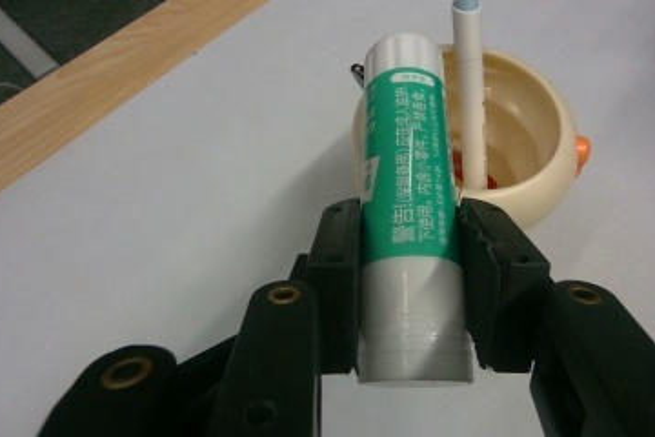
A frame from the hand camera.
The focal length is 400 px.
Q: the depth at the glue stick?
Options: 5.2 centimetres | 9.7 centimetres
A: 9.7 centimetres
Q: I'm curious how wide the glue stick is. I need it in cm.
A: 2.3 centimetres
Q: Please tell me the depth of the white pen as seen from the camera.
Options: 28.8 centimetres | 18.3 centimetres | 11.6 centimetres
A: 18.3 centimetres
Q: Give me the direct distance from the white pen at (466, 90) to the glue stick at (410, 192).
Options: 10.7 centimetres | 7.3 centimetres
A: 10.7 centimetres
